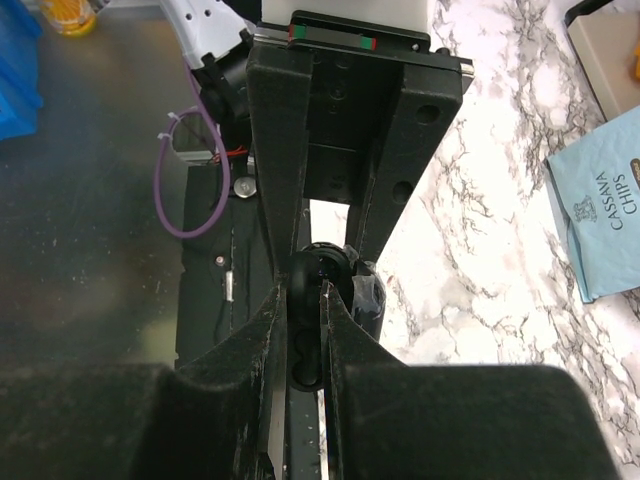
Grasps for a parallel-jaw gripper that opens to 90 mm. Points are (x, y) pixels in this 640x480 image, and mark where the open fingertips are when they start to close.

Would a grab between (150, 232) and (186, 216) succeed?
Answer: Yes

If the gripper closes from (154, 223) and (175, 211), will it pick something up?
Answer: Yes

